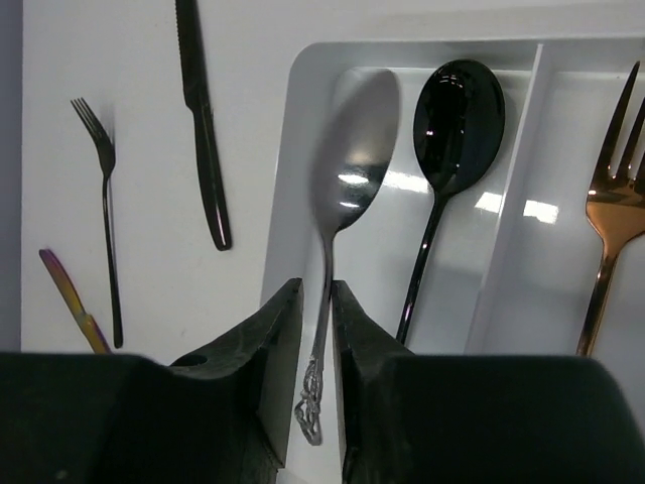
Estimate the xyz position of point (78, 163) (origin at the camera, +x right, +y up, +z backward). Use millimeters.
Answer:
(-239, 71, -370)

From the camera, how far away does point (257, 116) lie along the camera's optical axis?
243 millimetres

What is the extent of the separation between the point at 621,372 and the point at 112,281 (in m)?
0.359

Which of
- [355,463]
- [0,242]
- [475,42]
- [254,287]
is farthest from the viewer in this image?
[0,242]

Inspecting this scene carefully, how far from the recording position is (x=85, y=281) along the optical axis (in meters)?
0.377

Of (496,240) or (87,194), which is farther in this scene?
(87,194)

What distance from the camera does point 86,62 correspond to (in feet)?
1.147

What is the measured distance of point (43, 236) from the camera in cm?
42.1

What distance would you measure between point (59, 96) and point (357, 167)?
345mm

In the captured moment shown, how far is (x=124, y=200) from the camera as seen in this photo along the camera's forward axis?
1.084ft

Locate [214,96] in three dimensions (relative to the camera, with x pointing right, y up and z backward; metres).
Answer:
(-0.078, 0.095, -0.263)

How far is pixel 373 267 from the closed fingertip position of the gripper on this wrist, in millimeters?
62

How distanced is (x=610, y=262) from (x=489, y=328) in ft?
0.178

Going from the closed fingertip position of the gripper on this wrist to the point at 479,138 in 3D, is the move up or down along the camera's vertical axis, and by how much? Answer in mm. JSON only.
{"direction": "up", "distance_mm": 58}

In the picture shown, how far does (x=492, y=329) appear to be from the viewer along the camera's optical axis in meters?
0.174

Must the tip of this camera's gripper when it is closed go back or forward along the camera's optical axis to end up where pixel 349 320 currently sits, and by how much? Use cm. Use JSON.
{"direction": "back", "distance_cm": 4.8}

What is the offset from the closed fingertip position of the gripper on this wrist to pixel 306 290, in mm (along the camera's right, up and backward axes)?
(-8, -10, -77)

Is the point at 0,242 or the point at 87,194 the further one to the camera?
the point at 0,242

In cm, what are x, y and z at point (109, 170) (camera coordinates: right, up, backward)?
(-19.0, 5.8, -33.5)

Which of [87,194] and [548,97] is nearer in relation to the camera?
[548,97]

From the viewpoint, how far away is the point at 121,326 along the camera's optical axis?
346 millimetres

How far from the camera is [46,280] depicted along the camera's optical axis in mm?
424

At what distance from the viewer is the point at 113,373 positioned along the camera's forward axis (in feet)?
0.108

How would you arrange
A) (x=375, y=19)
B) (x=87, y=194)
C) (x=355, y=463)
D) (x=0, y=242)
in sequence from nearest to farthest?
1. (x=355, y=463)
2. (x=375, y=19)
3. (x=87, y=194)
4. (x=0, y=242)

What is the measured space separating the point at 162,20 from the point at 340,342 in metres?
0.299

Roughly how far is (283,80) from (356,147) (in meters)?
0.069

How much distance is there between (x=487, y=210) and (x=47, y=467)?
172 millimetres
